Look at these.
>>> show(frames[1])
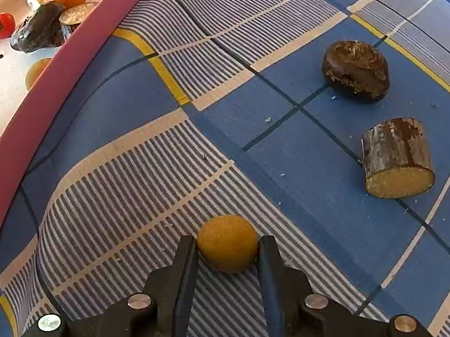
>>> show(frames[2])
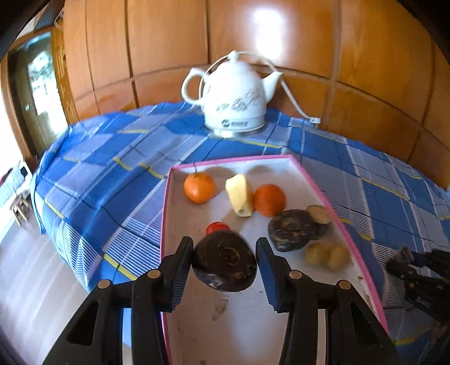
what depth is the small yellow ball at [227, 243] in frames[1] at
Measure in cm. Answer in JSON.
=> {"answer_cm": 11.2}
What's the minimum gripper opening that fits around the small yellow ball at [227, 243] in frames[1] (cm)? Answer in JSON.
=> {"answer_cm": 2.5}
